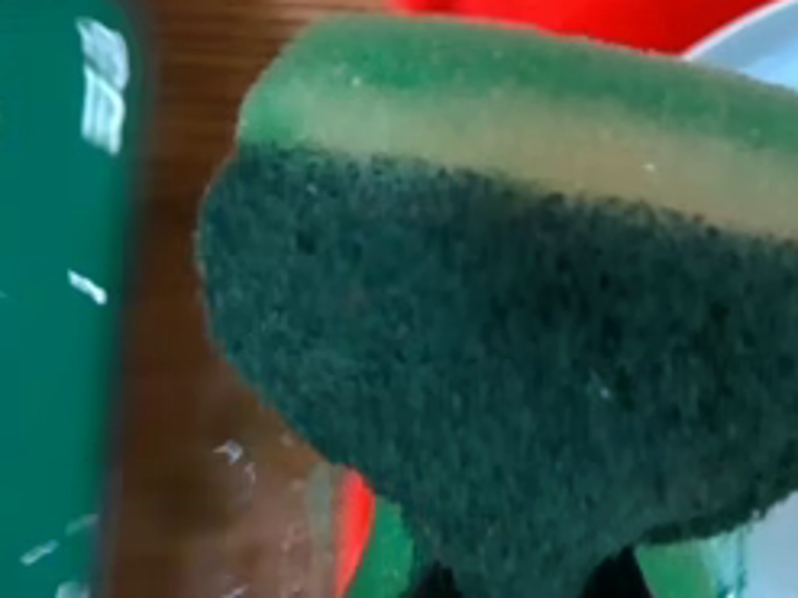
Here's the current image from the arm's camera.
Query: How wide is the sponge near [589, 276], for grasping purposes? Round it. Reply in plain English.
Result: 5 centimeters wide.
Query: The sponge near [589, 276] — depth? Round it. Reply in plain English.
Result: That's 7 centimeters.
